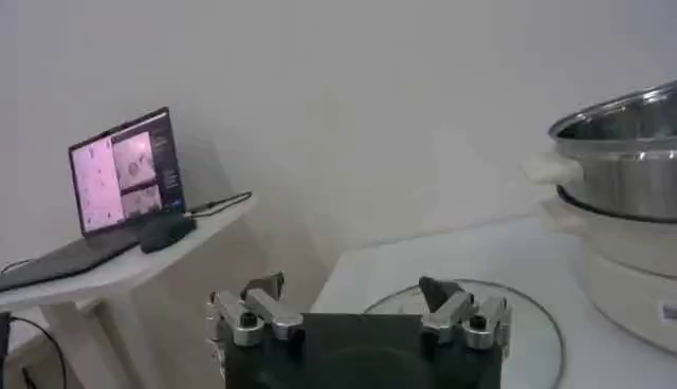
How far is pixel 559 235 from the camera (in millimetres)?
608

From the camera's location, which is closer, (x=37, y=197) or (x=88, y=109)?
(x=88, y=109)

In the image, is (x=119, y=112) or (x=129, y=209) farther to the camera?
(x=119, y=112)

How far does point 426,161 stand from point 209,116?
542mm

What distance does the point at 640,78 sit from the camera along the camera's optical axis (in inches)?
23.38

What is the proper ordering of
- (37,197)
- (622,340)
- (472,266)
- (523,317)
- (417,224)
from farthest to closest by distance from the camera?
(37,197)
(417,224)
(472,266)
(523,317)
(622,340)

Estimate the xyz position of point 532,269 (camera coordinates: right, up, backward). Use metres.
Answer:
(0.309, -0.117, -0.545)

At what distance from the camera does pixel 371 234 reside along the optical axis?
845 mm

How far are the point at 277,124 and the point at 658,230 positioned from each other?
0.705 metres

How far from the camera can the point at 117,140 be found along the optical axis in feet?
2.780

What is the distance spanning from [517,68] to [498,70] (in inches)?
1.28

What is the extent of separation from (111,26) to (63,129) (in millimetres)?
357

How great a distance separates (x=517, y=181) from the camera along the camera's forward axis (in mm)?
709

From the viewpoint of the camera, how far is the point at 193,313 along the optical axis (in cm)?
107.9

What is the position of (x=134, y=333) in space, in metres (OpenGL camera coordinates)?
(-0.687, -0.474, -1.182)

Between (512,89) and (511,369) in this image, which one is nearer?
(511,369)

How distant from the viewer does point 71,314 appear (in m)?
0.814

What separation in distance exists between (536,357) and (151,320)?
1.145 metres

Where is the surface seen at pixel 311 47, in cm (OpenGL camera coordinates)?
(-5.3, 32.0, -75.4)

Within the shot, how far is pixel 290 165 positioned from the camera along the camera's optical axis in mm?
853

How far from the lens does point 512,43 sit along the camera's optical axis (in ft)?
2.095

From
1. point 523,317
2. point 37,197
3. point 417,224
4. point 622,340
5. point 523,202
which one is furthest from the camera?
point 37,197

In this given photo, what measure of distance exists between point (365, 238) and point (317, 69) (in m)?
0.408
